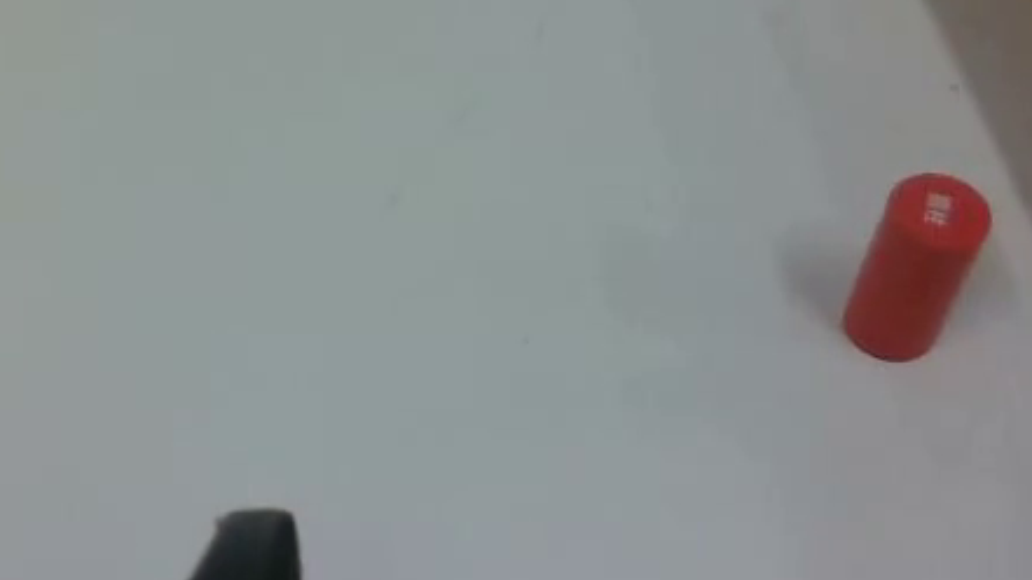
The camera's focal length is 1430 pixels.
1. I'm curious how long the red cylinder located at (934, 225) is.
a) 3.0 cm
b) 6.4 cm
b
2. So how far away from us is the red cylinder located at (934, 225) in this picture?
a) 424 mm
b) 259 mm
a
